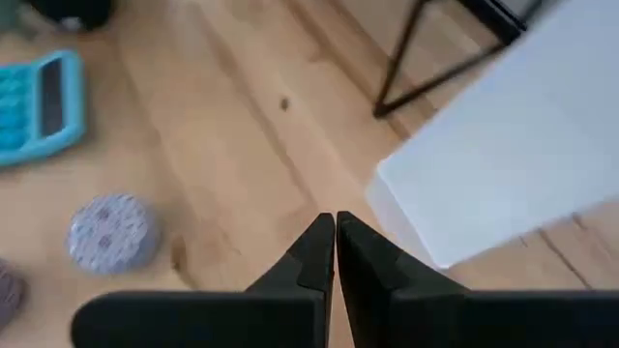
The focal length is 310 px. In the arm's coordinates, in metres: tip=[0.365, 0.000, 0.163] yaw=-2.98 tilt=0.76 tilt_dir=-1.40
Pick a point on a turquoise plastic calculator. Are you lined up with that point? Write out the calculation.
Turquoise plastic calculator: at (42, 83)
Where the gripper would land if it went straight down: (326, 274)
Offset right in the picture ≈ -0.274 m
Offset up in the picture ≈ 0.173 m
Picture right, in the arm's axes = (cos(yaw), sin(yaw)) = (cos(-2.98), sin(-2.98)) = (-0.987, -0.161)
Picture up, in the arm's axes = (-sin(yaw), cos(yaw)) = (0.161, -0.987)
Move = offset right × picture right + offset up × picture up = -0.274 × (-0.987, -0.161) + 0.173 × (0.161, -0.987) = (0.298, -0.127) m
Goal = tip + move = (0.365, 0.000) + (0.298, -0.127) = (0.663, -0.127) m
Length of the move = √(0.298² + (-0.127)²) = 0.324 m
Lined up (within 0.02 m)? 0.324 ≥ 0.02, so no
